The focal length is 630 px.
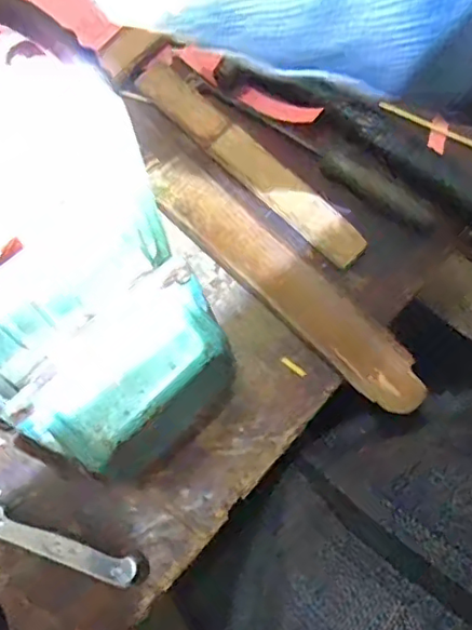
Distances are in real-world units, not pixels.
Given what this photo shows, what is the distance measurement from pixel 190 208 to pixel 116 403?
0.27 metres

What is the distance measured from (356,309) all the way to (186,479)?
18.3cm

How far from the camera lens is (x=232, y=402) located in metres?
0.48

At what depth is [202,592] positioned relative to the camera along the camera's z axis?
0.48 meters

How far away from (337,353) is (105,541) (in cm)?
21.7

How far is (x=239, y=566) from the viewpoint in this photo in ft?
1.59

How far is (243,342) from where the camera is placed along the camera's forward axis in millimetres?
497

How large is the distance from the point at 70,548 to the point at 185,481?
0.295ft

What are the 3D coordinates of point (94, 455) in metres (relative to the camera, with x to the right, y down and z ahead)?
(-0.066, 0.066, 0.295)

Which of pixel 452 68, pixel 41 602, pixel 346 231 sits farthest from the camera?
pixel 346 231

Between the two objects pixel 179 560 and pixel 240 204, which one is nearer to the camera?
pixel 179 560

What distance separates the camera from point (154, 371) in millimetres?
300

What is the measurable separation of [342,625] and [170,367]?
0.451 feet

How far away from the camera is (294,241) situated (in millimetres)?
519

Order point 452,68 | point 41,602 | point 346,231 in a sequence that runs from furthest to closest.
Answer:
point 346,231
point 41,602
point 452,68

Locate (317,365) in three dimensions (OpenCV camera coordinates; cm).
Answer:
(6.3, 4.0, 48.7)

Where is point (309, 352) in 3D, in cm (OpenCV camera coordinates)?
(5.8, 3.0, 48.9)

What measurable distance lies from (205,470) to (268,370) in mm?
90

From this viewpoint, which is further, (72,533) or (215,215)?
(215,215)

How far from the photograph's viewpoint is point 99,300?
0.32m

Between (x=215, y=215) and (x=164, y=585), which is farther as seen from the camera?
(x=215, y=215)

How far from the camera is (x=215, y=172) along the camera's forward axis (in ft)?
1.77

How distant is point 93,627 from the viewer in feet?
1.43
